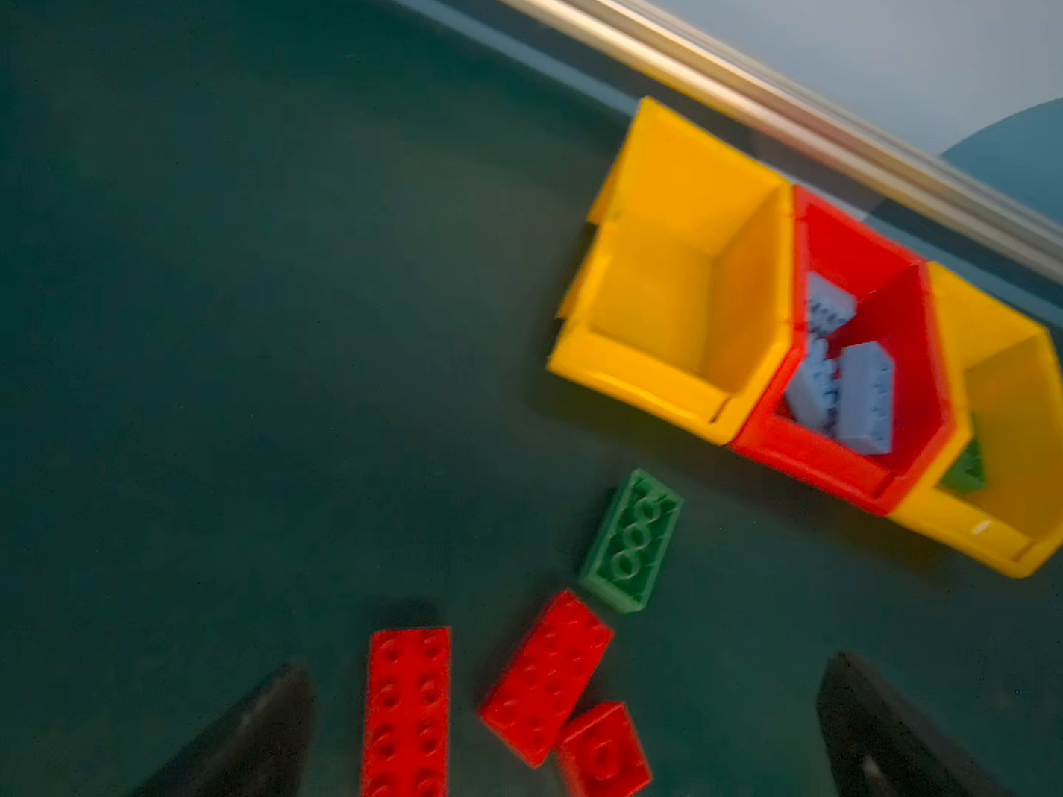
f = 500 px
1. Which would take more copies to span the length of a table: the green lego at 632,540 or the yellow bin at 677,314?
the green lego
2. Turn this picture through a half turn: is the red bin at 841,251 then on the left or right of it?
left
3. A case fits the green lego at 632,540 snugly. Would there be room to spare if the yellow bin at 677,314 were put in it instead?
no
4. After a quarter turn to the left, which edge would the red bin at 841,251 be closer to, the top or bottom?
top
